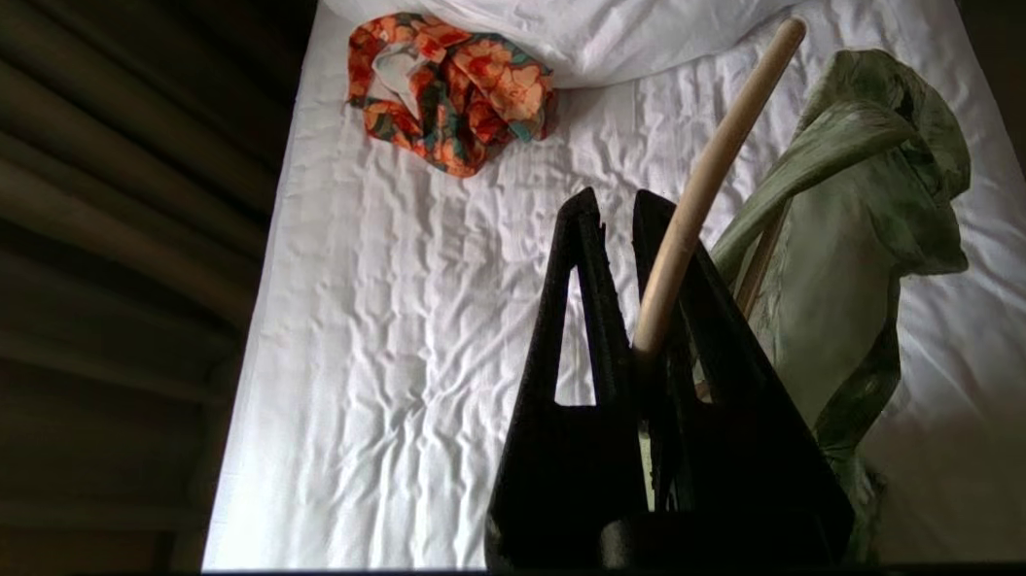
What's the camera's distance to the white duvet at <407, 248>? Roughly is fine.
102 cm
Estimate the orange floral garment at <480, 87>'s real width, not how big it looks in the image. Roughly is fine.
22 cm
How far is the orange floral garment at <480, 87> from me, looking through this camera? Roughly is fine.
99 cm
